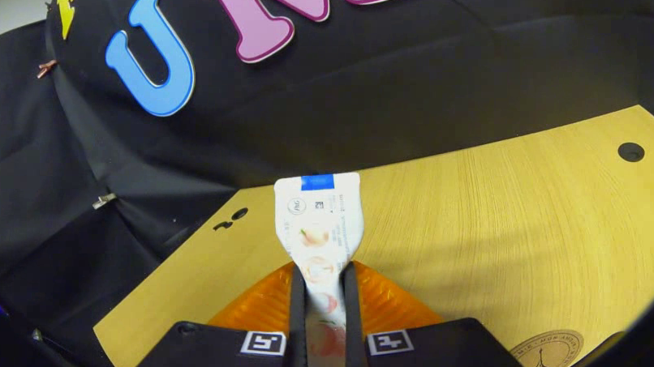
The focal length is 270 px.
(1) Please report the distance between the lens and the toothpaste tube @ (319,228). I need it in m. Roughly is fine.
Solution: 0.13 meters
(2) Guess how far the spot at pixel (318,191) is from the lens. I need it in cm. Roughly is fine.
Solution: 13 centimeters
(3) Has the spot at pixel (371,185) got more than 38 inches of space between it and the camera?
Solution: nope
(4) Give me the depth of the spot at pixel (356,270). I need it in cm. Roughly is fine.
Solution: 13 centimeters
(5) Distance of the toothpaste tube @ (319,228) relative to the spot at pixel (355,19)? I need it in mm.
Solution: 353 millimeters
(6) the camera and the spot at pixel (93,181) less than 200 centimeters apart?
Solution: yep
